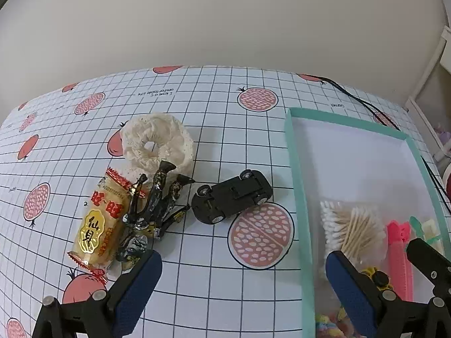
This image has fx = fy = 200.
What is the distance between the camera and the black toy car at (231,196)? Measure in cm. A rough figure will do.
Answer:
Depth: 18 cm.
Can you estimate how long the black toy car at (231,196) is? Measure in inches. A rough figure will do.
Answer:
Best guess, 3 in.
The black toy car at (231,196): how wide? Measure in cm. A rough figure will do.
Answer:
I'd put it at 3 cm.
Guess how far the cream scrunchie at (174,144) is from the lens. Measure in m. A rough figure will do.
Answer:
The depth is 0.21 m.
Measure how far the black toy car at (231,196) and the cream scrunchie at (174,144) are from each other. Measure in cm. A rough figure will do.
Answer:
They're about 9 cm apart.
